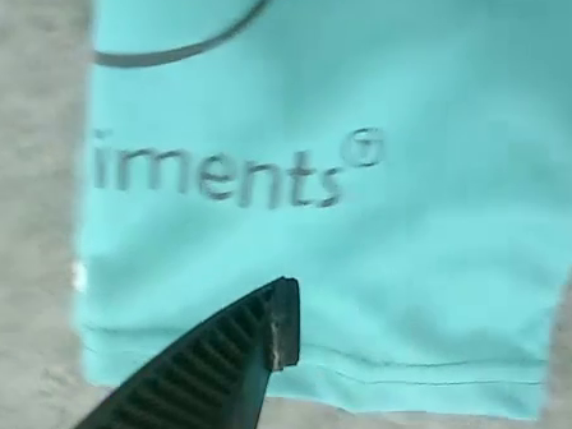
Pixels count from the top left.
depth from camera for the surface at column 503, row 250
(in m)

0.178 m

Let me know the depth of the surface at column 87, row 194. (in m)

0.197 m

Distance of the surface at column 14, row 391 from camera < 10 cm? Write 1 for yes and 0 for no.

0

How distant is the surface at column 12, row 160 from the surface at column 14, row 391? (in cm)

9.9 cm

